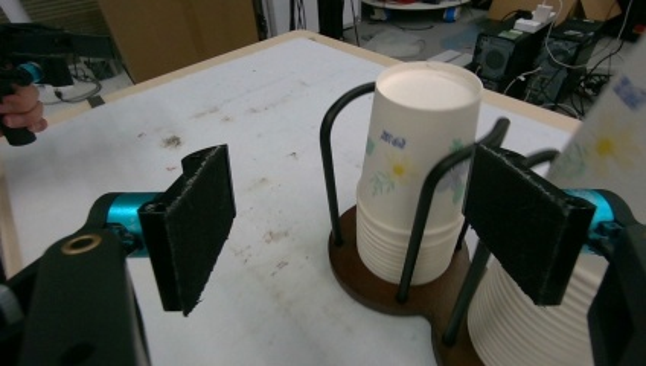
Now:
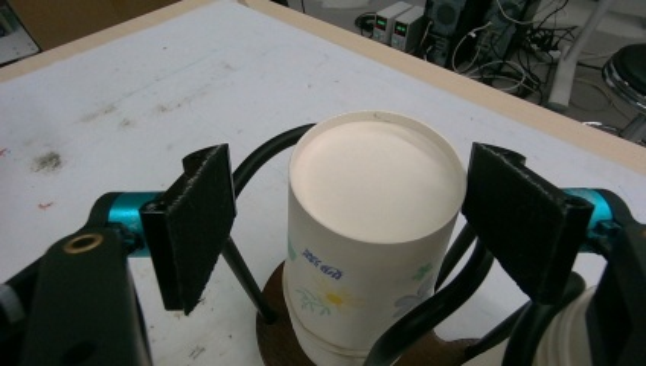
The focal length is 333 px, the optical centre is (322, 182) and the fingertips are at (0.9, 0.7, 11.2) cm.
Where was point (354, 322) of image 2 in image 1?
[409, 197]
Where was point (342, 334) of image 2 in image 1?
[399, 210]
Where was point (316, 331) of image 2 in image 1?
[378, 220]
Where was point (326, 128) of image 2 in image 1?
[395, 72]
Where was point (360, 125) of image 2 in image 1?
[416, 71]
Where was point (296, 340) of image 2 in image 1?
[358, 258]
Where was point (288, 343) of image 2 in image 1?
[353, 259]
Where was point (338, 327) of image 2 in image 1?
[398, 202]
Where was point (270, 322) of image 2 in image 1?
[339, 245]
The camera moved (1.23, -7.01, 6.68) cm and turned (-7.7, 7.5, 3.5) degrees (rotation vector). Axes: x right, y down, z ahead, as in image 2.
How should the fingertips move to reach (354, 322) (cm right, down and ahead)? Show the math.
In image 1: (409, 197)
Lens distortion: small
With the camera's turn undone = (409, 197) rotated by (7.7, -7.5, -3.5) degrees = (363, 148)
Parallax in y = 148 - 322 = -174 px
Pixels from centre = 148 - 182 = -34 px
Depth = (focal length * move down - pixels from centre * move ahead) / parallax = (333 * (-7.01) - (-34) * 6.68) / (-174) = (-2334.33 - (-227.12)) / (-174) = -2107.21 / (-174) = 12.1 cm
Right of the camera = (x - centre x) * depth / focal length = (354 - 322) * 12.1 / 333 = 1.2 cm
Down from the camera = (y - centre y) * depth / focal length = (322 - 182) * 12.1 / 333 = 5.1 cm
Offset = (right, down, depth) - fingertips = (1.2, 5.1, 12.1) - (0.9, 0.7, 11.2) = (0.3, 4.4, 0.9) cm
Is that point where the fingertips would close? no
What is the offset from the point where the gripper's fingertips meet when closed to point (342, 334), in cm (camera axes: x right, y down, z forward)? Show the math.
In image 1: (399, 210)
Lens distortion: small
With the camera's turn undone = (399, 210) rotated by (7.7, -7.5, -3.5) degrees = (354, 162)
Parallax in y = 162 - 334 = -172 px
Pixels from centre = 162 - 182 = -20 px
Depth = (focal length * move down - pixels from centre * move ahead) / parallax = (333 * (-7.01) - (-20) * 6.68) / (-172) = (-2334.33 - (-133.6)) / (-172) = -2200.73 / (-172) = 12.8 cm
Right of the camera = (x - centre x) * depth / focal length = (342 - 322) * 12.8 / 333 = 0.8 cm
Down from the camera = (y - centre y) * depth / focal length = (334 - 182) * 12.8 / 333 = 5.8 cm
Offset = (right, down, depth) - fingertips = (0.8, 5.8, 12.8) - (0.9, 0.7, 11.2) = (-0.1, 5.1, 1.6) cm
Is that point where the fingertips would close? no
